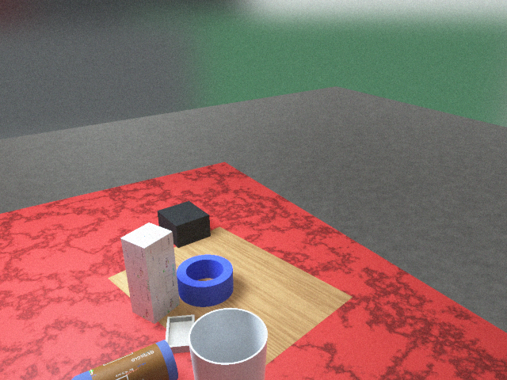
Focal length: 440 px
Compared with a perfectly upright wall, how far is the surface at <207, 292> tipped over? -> 0 deg
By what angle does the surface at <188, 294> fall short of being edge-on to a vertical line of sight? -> 0 deg
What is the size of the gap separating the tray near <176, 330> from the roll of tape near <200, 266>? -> 1.6 inches
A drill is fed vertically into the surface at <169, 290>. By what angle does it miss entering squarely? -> 90 deg
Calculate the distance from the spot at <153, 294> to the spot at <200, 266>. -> 6.1 inches
